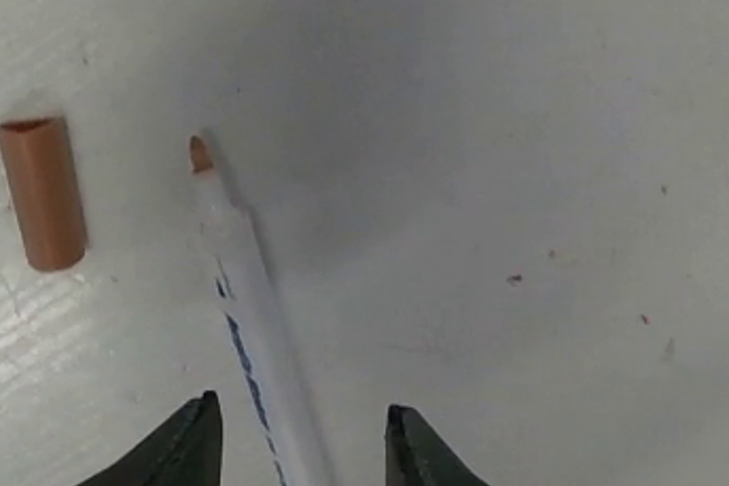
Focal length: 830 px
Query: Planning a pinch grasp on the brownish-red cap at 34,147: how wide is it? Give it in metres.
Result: 0.013 meters
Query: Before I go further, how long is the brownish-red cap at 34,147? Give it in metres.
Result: 0.032 meters
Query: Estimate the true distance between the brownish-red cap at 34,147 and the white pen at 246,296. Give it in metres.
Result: 0.057 meters
